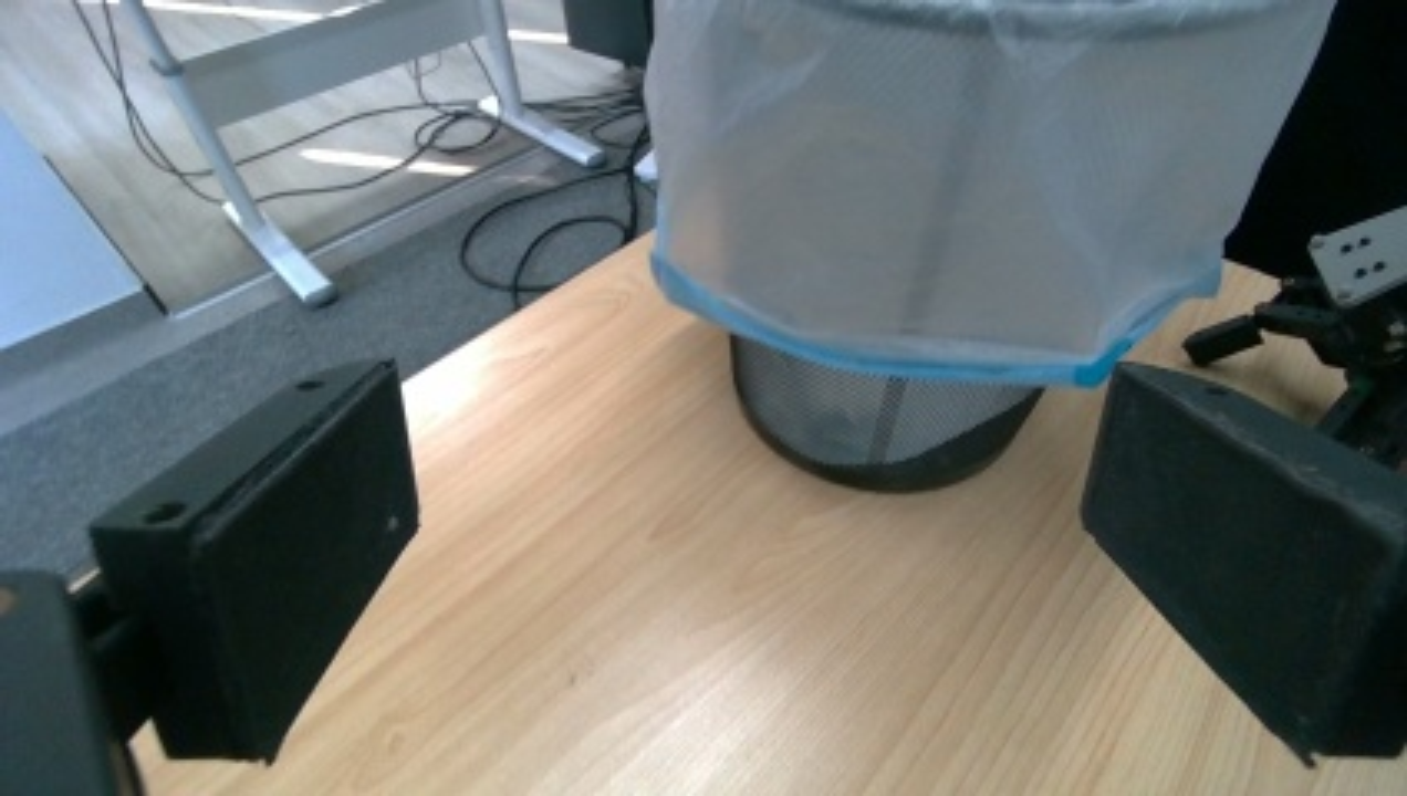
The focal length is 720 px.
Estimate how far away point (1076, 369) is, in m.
0.29
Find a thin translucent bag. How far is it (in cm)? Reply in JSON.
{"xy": [960, 167], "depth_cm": 23.9}
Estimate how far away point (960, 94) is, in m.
0.22
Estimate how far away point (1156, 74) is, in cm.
21.8
